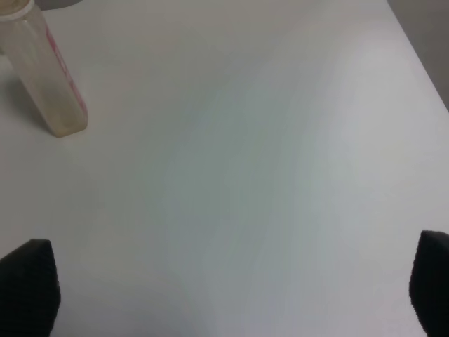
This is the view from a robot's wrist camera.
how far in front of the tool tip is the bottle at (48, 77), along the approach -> 28.1 cm or so.
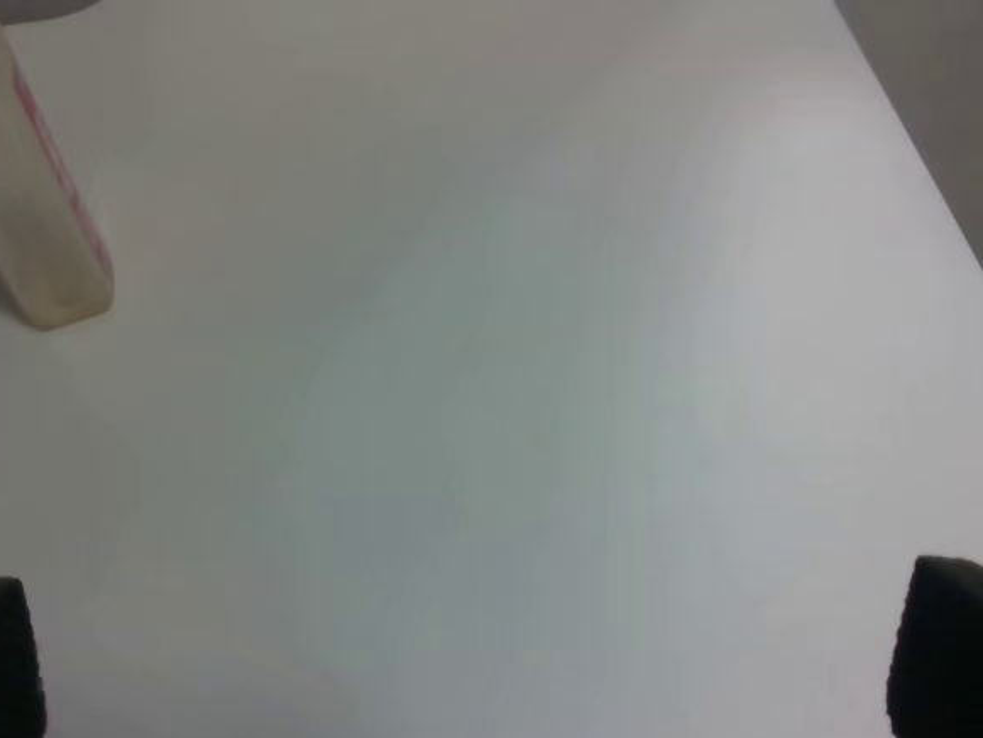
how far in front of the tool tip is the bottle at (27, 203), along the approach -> 28.5 cm or so.
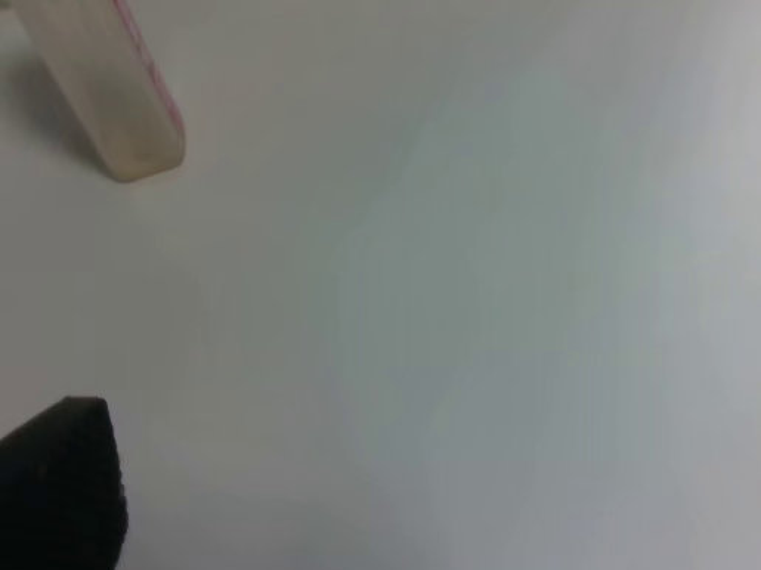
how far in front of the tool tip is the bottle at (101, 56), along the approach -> 28.1 cm or so.
